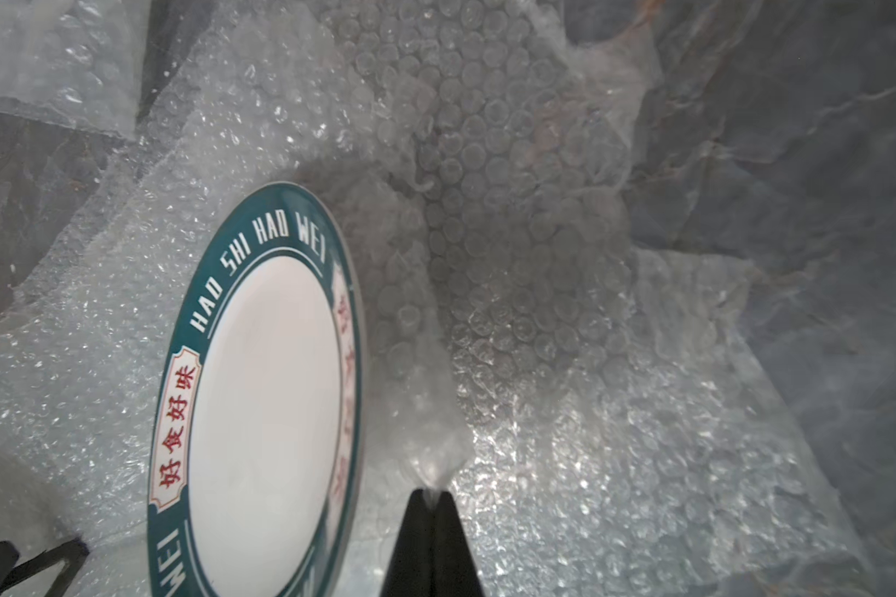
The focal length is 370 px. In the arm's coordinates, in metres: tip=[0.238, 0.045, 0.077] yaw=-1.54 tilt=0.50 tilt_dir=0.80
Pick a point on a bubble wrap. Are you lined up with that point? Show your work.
Bubble wrap: pixel (36, 38)
Going straight down, the gripper lands at: (497, 408)
Gap right in the picture ≈ -0.235 m
Gap up in the picture ≈ 0.161 m
Picture right, in the arm's axes = (cos(yaw), sin(yaw)) = (cos(-1.54), sin(-1.54)) = (0.031, -1.000)
Picture up, in the arm's axes = (-sin(yaw), cos(yaw)) = (1.000, 0.031)
Move = gap right × picture right + gap up × picture up = -0.235 × (0.031, -1.000) + 0.161 × (1.000, 0.031) = (0.154, 0.240) m
Target = tip + move = (0.238, 0.045) + (0.154, 0.240) = (0.392, 0.285) m
Length of the move = √(0.154² + 0.240²) = 0.285 m
Lined up (within 0.02 m)? 0.285 ≥ 0.02, so no
